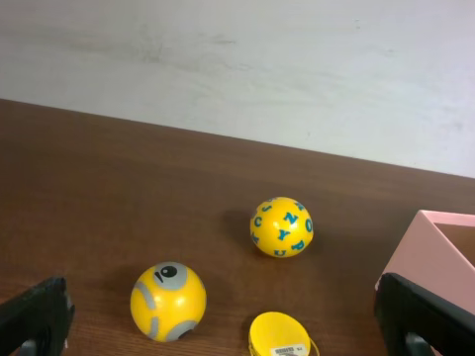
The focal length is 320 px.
(1) To shrink the gap between the lettered ball at (281, 223) and the yellow ball at (169, 291), which way in the picture should the lettered ball at (281, 223) be slid, left or right?
Solution: left
(2) If columns are counted from the image's left edge, is the yellow ball at (169, 291)'s column number minus the lettered ball at (281, 223)'s negative or positive?
Solution: negative
